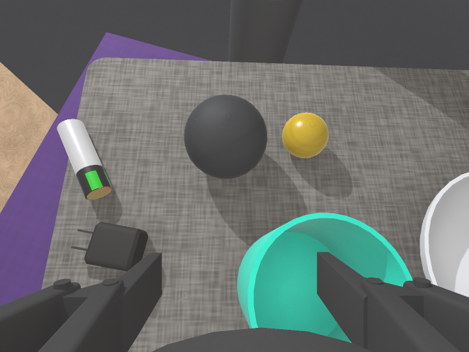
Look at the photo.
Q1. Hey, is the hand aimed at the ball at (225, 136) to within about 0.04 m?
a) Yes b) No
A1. b

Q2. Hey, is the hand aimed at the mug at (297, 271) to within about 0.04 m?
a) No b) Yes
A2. a

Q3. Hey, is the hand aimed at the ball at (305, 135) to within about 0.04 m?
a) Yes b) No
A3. b

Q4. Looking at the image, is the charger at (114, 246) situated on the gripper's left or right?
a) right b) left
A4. b

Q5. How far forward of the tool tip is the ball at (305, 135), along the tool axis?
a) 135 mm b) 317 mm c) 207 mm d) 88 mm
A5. d

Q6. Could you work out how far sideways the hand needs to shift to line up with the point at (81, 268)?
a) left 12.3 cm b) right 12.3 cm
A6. a

